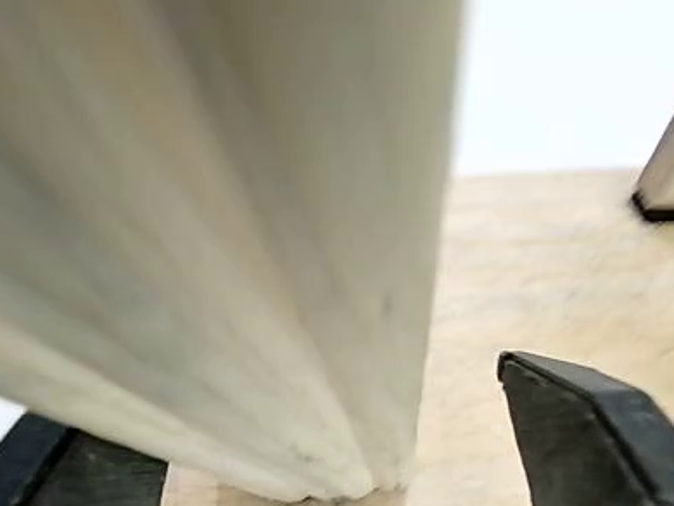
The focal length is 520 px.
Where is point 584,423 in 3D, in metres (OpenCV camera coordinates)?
(0.033, 0.023, 0.066)

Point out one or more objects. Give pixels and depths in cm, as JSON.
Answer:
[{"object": "seat board", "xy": [578, 287], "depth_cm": 17.7}]

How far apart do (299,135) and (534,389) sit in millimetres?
59

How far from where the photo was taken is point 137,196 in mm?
47

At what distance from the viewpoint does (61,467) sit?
6.0 cm

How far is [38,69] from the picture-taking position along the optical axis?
39 mm

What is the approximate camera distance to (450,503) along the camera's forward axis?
0.125 m

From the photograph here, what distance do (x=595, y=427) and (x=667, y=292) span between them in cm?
13.6

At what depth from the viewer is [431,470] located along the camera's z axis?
13.1 centimetres

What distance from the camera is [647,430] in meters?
0.061

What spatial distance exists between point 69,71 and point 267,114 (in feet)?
0.048

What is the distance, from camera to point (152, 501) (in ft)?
0.258

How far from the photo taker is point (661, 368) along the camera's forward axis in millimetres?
151

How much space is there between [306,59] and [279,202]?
0.014 m

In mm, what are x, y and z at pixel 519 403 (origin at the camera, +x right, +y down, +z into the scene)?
(32, 26, 89)
